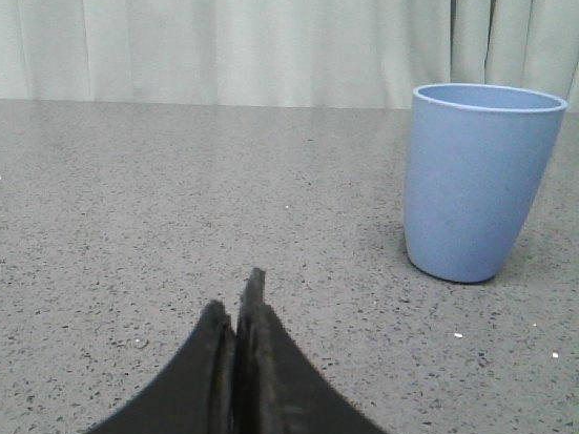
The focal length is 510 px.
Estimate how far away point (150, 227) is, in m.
0.370
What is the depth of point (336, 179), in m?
0.477
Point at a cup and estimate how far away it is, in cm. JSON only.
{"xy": [474, 179], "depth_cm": 27.2}
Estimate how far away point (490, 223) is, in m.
0.284
